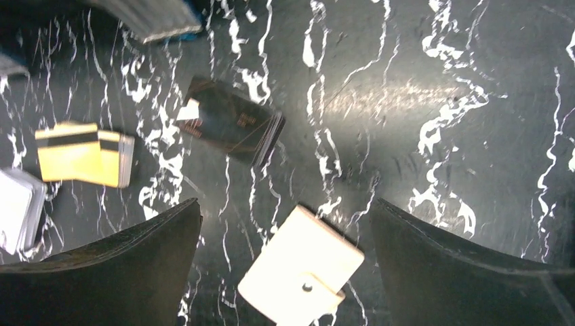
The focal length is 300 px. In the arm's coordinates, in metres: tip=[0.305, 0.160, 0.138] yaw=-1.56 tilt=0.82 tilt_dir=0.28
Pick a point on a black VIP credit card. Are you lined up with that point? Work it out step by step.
Black VIP credit card: pixel (236, 125)
Where the gripper would land if it went straight down: (321, 174)
Gap right in the image ≈ -0.074 m
Gap up in the image ≈ 0.045 m
Image right, in the arm's axes = (cos(yaw), sin(yaw)) = (cos(-1.56), sin(-1.56)) = (0.011, -1.000)
Image up, in the arm's axes = (-sin(yaw), cos(yaw)) = (1.000, 0.011)
Move = gap right * image right + gap up * image up = -0.074 * (0.011, -1.000) + 0.045 * (1.000, 0.011) = (0.044, 0.074) m
Target = tip + move = (0.305, 0.160) + (0.044, 0.074) = (0.349, 0.234) m
Distance to move = sqrt(0.044^2 + 0.074^2) = 0.086 m
Lined up (within 0.02 m)? 0.086 >= 0.02, so no
